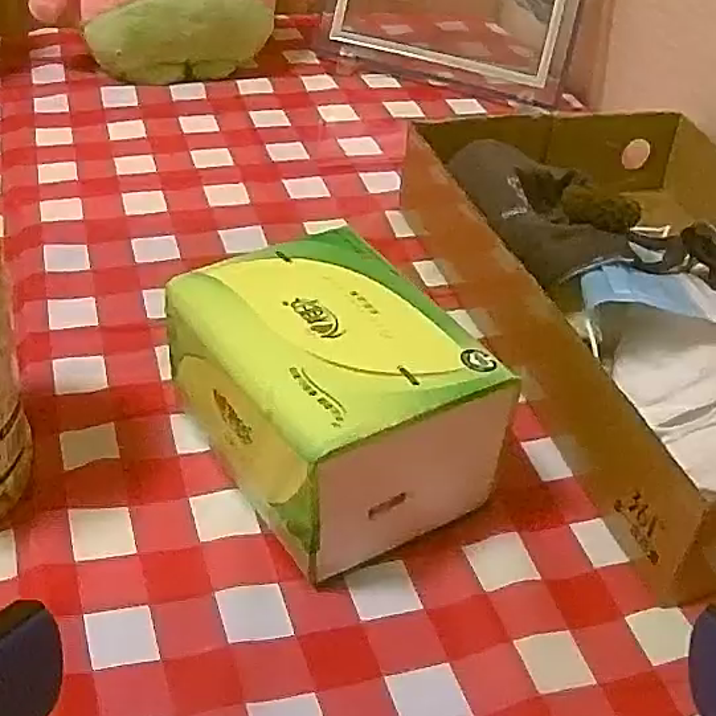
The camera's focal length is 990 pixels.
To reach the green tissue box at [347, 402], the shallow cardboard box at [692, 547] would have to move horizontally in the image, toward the left.
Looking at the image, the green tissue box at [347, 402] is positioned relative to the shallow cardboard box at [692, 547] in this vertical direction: up.
